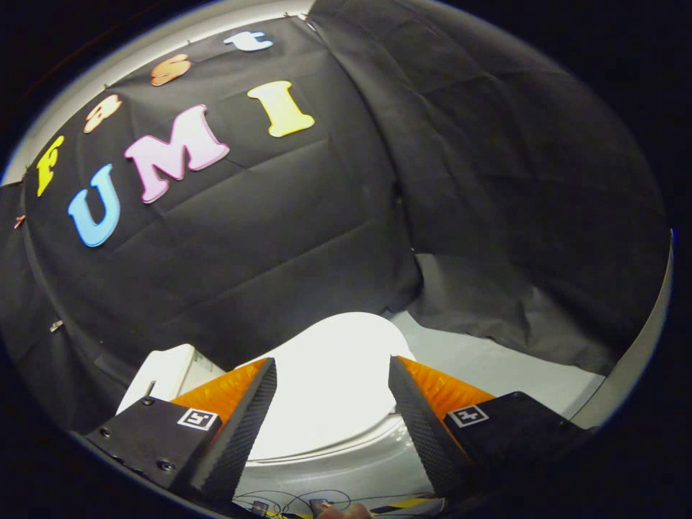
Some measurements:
- Depth to the spot at (x=192, y=334), please. Measure in cm. Number only.
= 72
- So how far is the spot at (x=232, y=308) from the spot at (x=168, y=205) (cm)? Number only.
= 47
- What's the depth to the spot at (x=445, y=337) (cm)? Number only.
= 83
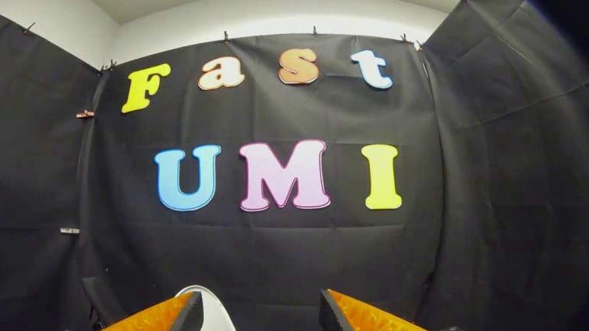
- Depth to the spot at (x=266, y=283), please. Measure in cm. Number only.
= 84
- So how far is the spot at (x=70, y=180) from the spot at (x=110, y=191) (cm)? Number only.
= 31
- What's the depth to the spot at (x=254, y=131) (cm)? Number only.
= 103
